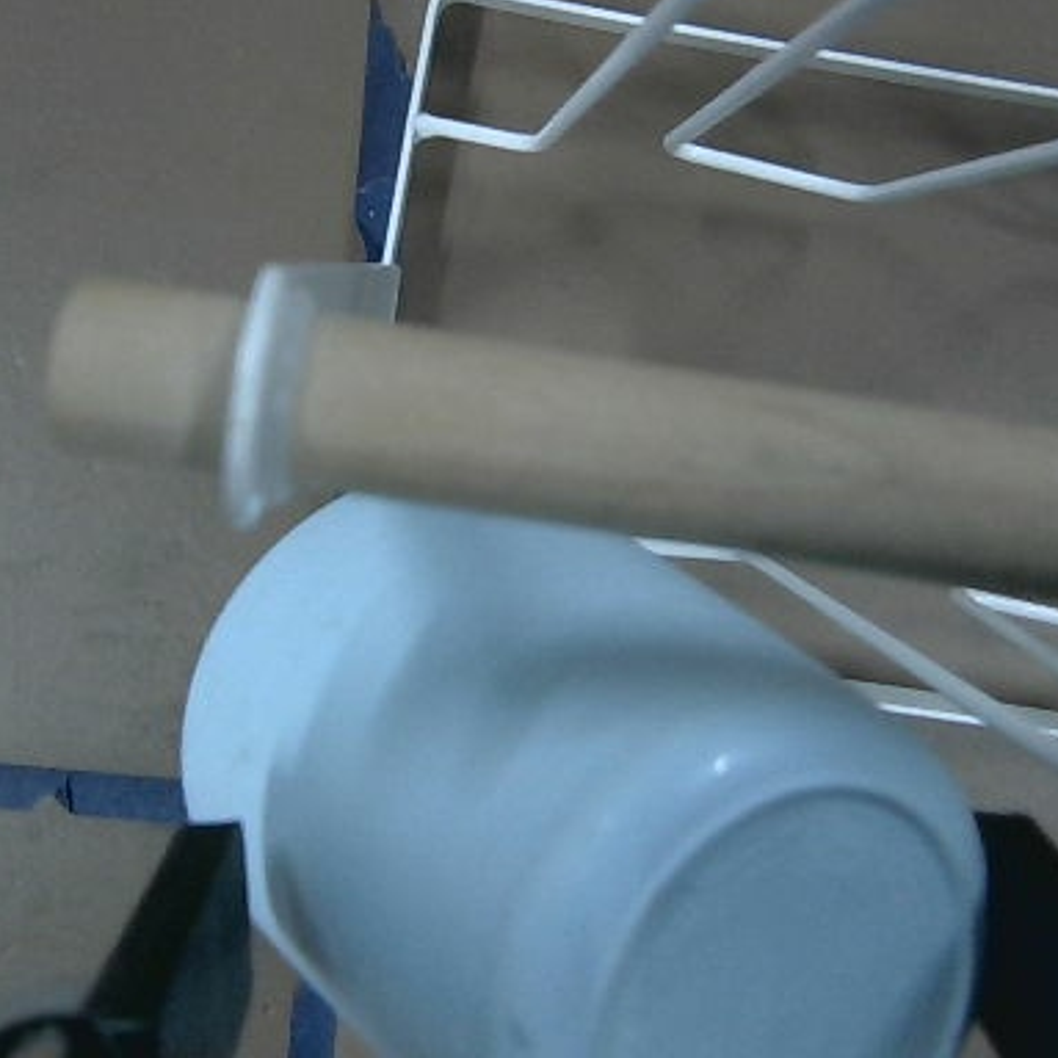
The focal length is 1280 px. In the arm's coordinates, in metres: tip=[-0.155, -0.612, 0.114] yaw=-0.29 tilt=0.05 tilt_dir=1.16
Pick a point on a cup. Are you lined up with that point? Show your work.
Cup: pixel (578, 808)
Spot straight below the gripper: (558, 646)
Offset right in the image ≈ -0.006 m
Offset up in the image ≈ 0.025 m (measured in the arm's xy plane; from this camera angle, the point appears below the landing spot)
Image right, in the arm's axes = (cos(yaw), sin(yaw)) = (cos(-0.29), sin(-0.29)) = (0.958, -0.286)
Image up, in the arm's axes = (-sin(yaw), cos(yaw)) = (0.286, 0.958)
Move = offset right × image right + offset up × image up = -0.006 × (0.958, -0.286) + 0.025 × (0.286, 0.958) = (0.001, 0.026) m
Goal = tip + move = (-0.155, -0.612) + (0.001, 0.026) = (-0.154, -0.586) m
Distance to move = √(0.001² + 0.026²) = 0.026 m
Lined up (within 0.02 m)? 0.026 ≥ 0.02, so no
